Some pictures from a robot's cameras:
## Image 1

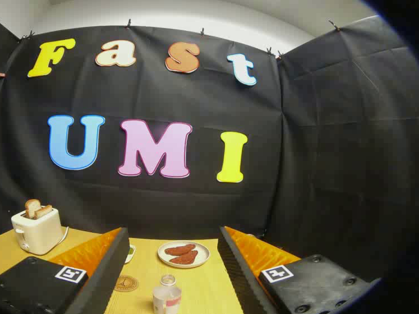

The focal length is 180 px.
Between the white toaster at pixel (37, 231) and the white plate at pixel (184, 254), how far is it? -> 20.6 inches
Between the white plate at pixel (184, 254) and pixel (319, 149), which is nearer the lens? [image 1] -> the white plate at pixel (184, 254)
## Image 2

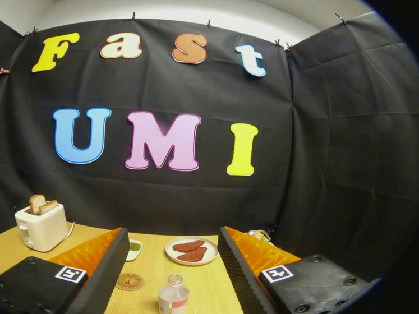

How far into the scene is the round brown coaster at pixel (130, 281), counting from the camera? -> 13.6 inches
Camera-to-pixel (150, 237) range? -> 24.6 inches
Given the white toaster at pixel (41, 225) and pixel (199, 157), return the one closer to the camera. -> the white toaster at pixel (41, 225)
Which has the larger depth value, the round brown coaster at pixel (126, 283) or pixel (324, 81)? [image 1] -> pixel (324, 81)
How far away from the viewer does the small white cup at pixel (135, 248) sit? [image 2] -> 20.1 inches
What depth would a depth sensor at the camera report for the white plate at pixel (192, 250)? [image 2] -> 21.7 inches
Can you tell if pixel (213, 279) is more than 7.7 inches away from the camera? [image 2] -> yes
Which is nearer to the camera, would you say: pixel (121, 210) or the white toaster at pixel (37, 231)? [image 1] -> the white toaster at pixel (37, 231)
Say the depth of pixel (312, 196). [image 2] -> 31.5 inches
